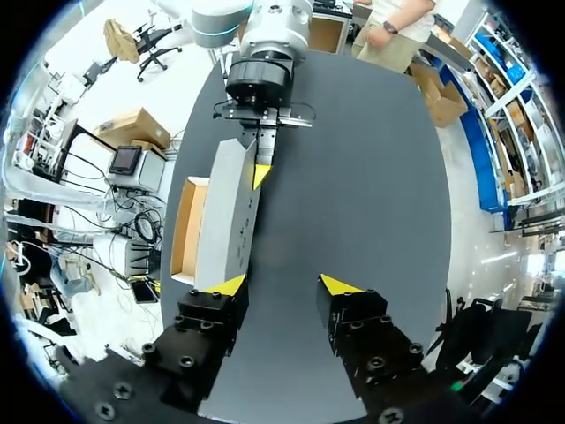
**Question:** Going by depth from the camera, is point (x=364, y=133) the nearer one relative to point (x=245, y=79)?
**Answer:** No

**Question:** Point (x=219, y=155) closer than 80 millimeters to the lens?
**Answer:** No

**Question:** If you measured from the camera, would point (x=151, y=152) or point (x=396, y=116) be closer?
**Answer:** Point (x=396, y=116)

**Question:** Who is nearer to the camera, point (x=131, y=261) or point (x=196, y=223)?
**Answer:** Point (x=196, y=223)

